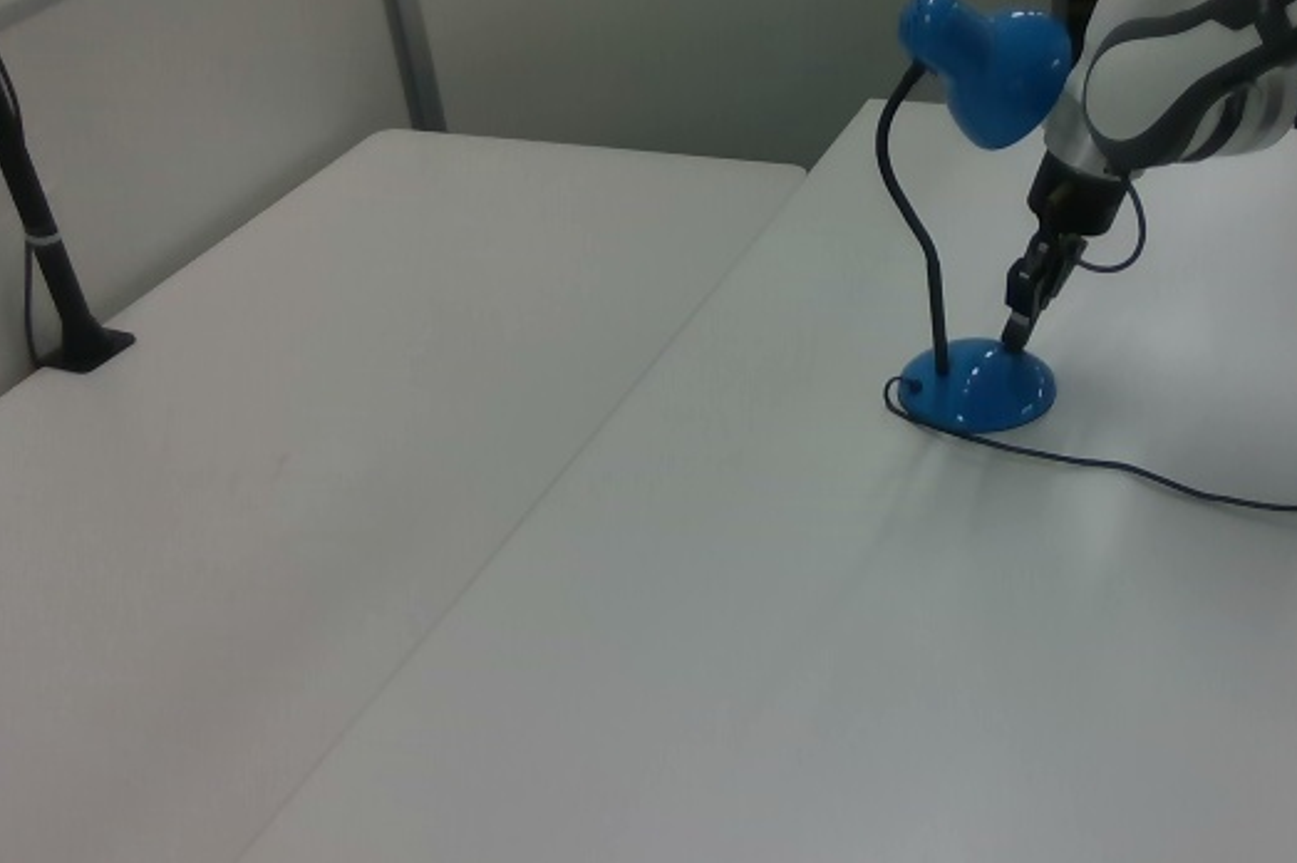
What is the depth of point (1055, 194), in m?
1.23
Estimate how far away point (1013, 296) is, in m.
1.29
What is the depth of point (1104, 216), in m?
1.24
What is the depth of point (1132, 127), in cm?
105.2
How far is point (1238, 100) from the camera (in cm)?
106.6
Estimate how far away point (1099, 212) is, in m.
1.23
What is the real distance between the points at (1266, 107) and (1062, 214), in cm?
19.3
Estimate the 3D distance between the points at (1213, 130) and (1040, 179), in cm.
19.8
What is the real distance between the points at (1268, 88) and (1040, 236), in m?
0.23
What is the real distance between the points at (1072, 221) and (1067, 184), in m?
0.03
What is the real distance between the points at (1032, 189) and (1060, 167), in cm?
3.4
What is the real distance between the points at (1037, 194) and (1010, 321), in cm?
12.3
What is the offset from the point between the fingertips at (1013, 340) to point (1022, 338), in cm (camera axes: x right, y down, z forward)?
0.7, -0.1, -1.3
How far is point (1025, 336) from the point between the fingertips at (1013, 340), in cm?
1.8
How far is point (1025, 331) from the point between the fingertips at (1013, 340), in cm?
2.0
